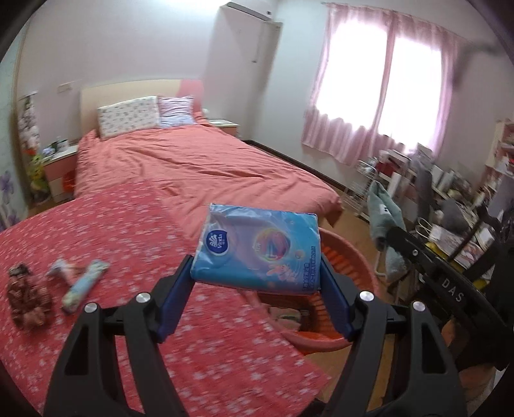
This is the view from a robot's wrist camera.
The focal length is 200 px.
Longest side of the blue tissue pack at pixel (259, 249) — how long, in inches? -> 2.7 inches
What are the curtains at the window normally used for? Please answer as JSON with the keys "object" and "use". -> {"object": "curtains", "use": "blocking light and giving privacy"}
camera to the orange basket at pixel (353, 257) distance pls
[inches] -> 15.1 inches
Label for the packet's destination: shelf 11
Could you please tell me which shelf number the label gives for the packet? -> Shelf 11
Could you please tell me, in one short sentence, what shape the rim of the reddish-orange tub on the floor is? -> The rim of the tub is round.
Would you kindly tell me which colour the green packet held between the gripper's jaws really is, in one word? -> Blue
Range to the blue tissue pack at pixel (259, 249), in inches? -> 4.2 inches
